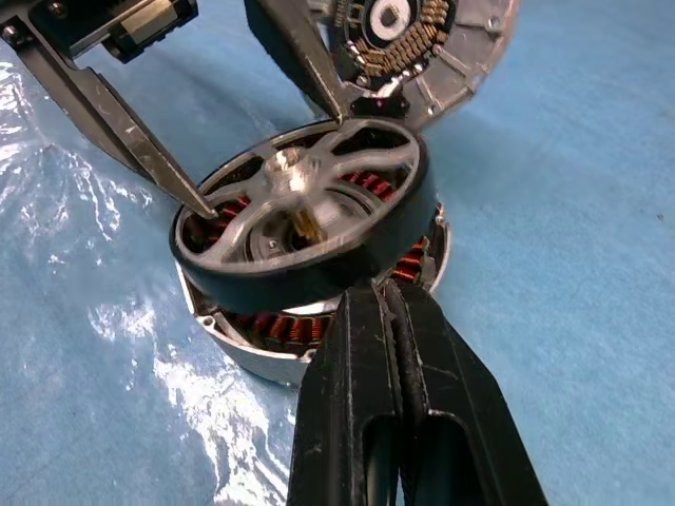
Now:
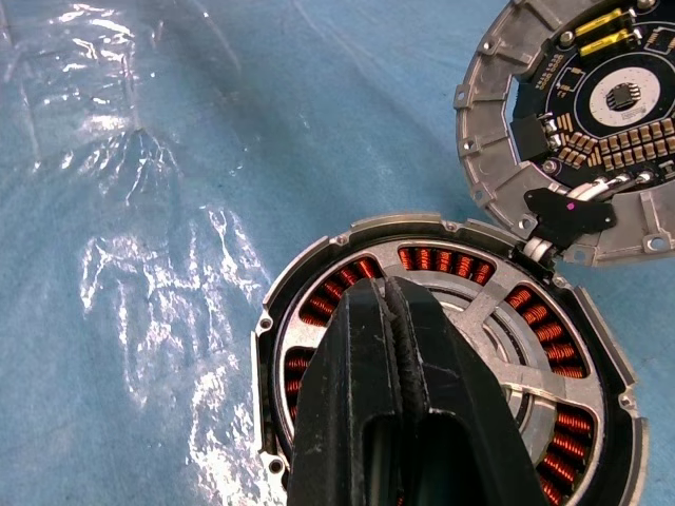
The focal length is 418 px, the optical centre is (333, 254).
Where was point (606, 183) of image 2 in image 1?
[397, 80]
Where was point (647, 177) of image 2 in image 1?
[419, 68]
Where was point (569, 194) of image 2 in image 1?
[376, 96]
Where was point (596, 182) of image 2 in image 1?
[391, 81]
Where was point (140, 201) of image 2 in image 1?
[67, 201]
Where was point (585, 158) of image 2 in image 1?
[381, 67]
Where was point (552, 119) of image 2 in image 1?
[353, 46]
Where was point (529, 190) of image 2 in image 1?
[352, 101]
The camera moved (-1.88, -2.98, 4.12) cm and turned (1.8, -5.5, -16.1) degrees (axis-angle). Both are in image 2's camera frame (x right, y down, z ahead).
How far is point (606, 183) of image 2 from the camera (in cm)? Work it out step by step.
In image 1: (397, 80)
Lens distortion: small
Without the rotation = (397, 80) rotated by (-1.8, 5.5, 16.1) degrees = (482, 121)
Disparity in x = 482 - 606 = -124 px
Pixels from centre = 482 - 333 = 149 px
Depth = (focal length × move right - pixels from centre × move ahead) / disparity = (418 × (-1.88) - 149 × 4.12) / (-124) = (-785.84 - 613.88) / (-124) = -1399.72 / (-124) = 11.3 cm
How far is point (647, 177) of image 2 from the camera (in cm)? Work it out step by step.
In image 1: (419, 68)
Lens distortion: small
Without the rotation = (419, 68) rotated by (-1.8, 5.5, 16.1) degrees = (508, 115)
Disparity in x = 508 - 647 = -139 px
Pixels from centre = 508 - 333 = 175 px
Depth = (focal length × move right - pixels from centre × move ahead) / disparity = (418 × (-1.88) - 175 × 4.12) / (-139) = (-785.84 - 721) / (-139) = -1506.84 / (-139) = 10.8 cm
